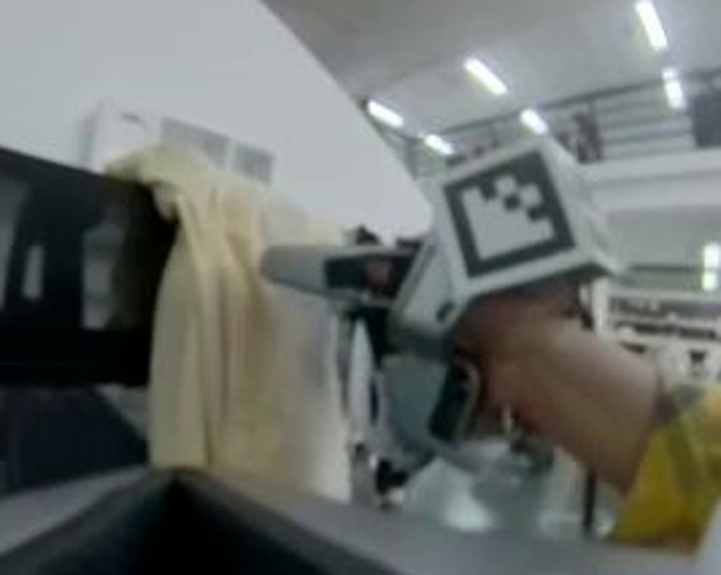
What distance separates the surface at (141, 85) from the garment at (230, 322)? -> 2.09 m
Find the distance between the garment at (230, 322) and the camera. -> 0.27 m
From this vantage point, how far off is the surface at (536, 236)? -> 0.19 m
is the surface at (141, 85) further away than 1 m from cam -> yep
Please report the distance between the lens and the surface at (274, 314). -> 0.29 m
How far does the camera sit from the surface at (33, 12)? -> 1.29 m
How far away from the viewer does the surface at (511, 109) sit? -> 6.32 m
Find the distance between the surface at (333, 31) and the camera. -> 5.82 m
